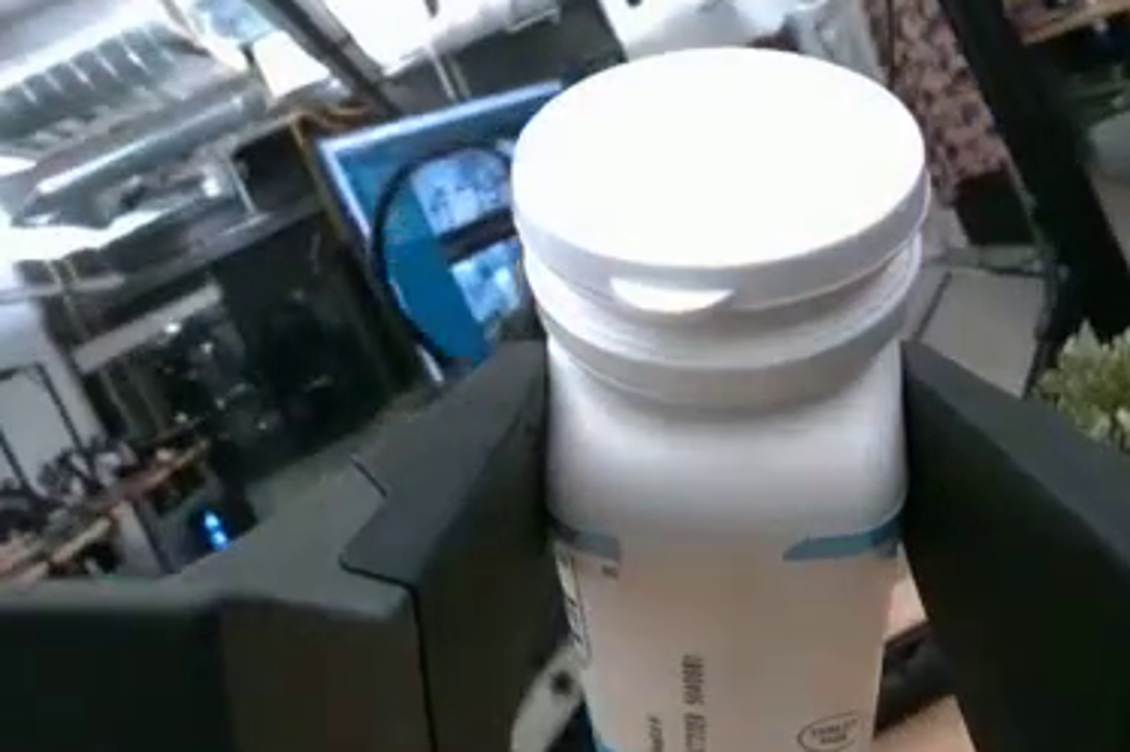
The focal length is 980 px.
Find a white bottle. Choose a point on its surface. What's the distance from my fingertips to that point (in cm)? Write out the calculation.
Where the fingertips would meet: pixel (715, 404), depth: about 11.0 cm
White bottle: pixel (720, 164), depth: about 8.9 cm
Ahead = object depth - fingertip depth = 8.9 - 11.0 = -2.1 cm
Right of the fingertips: about -0.1 cm
Down from the fingertips: about -2.5 cm
Straight-line distance = sqrt(ahead^2 + right^2 + down^2) = sqrt((-2.1)^2 + (-0.1)^2 + (-2.5)^2) = 3.3 cm
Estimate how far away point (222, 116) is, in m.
5.252
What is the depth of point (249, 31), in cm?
499.2
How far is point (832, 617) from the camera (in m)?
0.096
